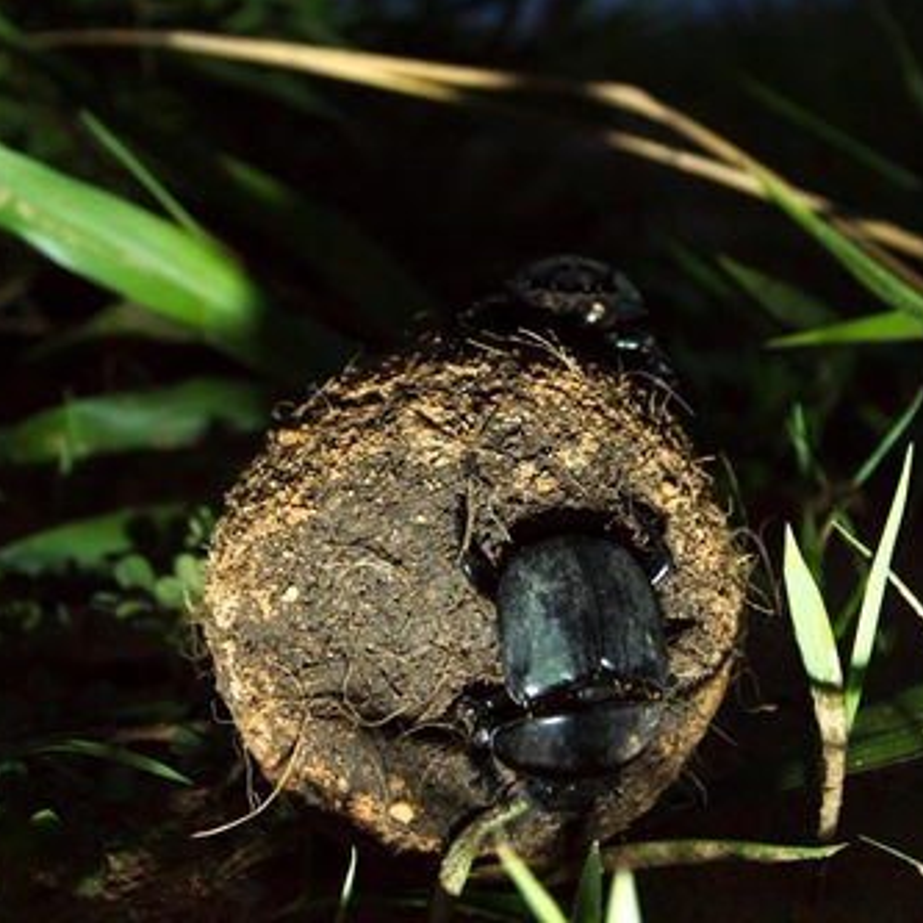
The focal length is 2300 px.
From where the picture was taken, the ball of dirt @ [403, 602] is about 19.7 cm away.
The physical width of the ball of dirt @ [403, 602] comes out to 4.7 cm.
